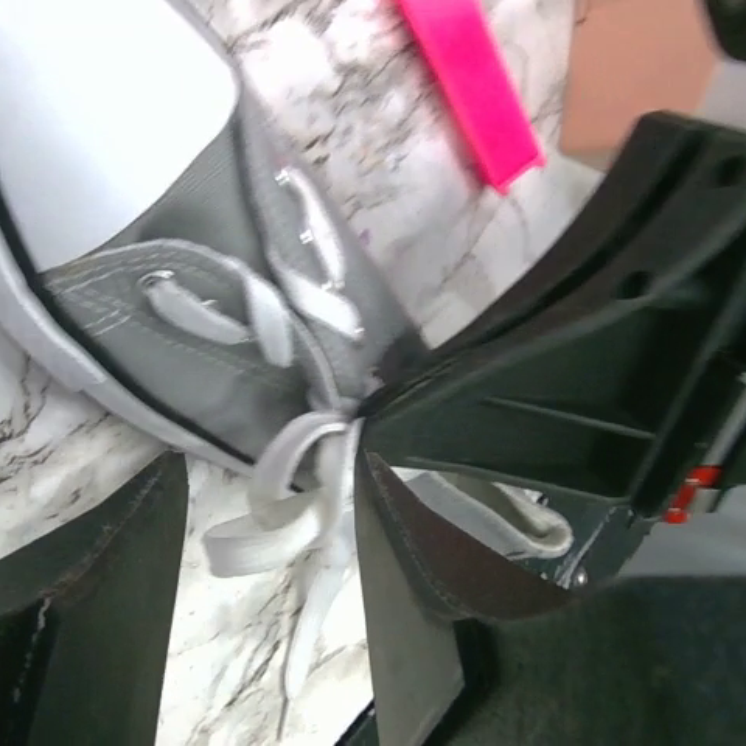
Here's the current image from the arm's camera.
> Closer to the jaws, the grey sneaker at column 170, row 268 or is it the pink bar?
grey sneaker
